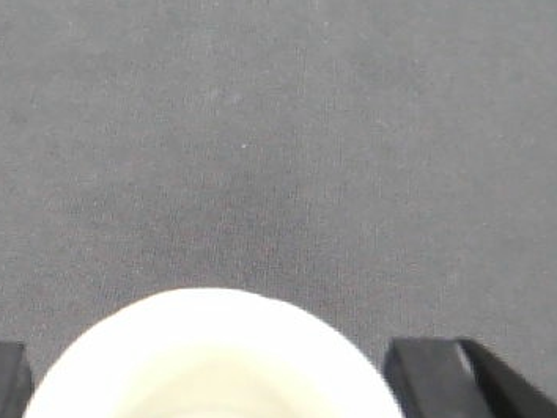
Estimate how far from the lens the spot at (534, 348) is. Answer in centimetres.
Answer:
about 47.8 cm
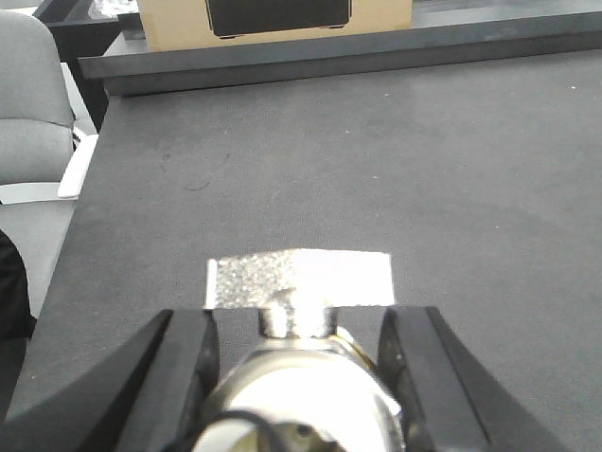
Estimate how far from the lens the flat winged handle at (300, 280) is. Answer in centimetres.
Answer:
about 10.3 cm
